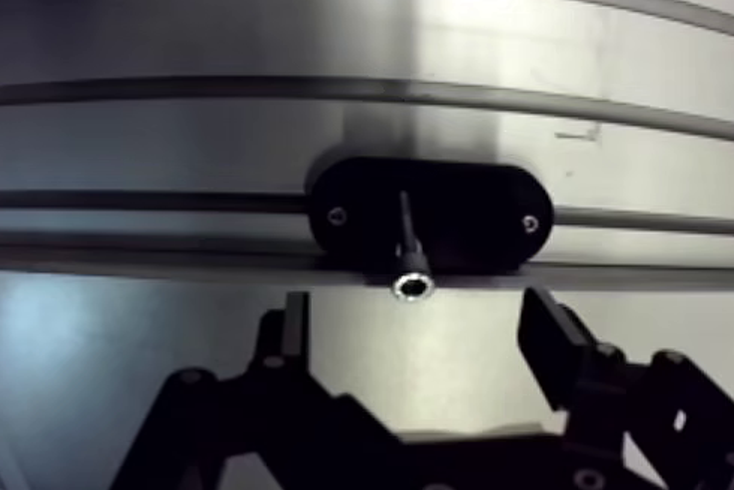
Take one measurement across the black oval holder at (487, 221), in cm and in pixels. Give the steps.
Physical size: about 10.4 cm
Edges: (308, 213), (554, 222)
Size in the image = sqrt((554 - 308)^2 + (222 - 213)^2) = 246 px
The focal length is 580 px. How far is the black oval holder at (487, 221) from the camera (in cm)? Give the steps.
Distance from the camera = focal length * physical size / size in the image = 580 * 10.4 / 246 = 24.5 cm
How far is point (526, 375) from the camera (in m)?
0.271
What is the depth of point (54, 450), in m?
0.303
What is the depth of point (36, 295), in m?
0.251
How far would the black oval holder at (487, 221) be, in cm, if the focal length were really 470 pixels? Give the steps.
Distance from the camera = focal length * physical size / size in the image = 470 * 10.4 / 246 = 19.9 cm
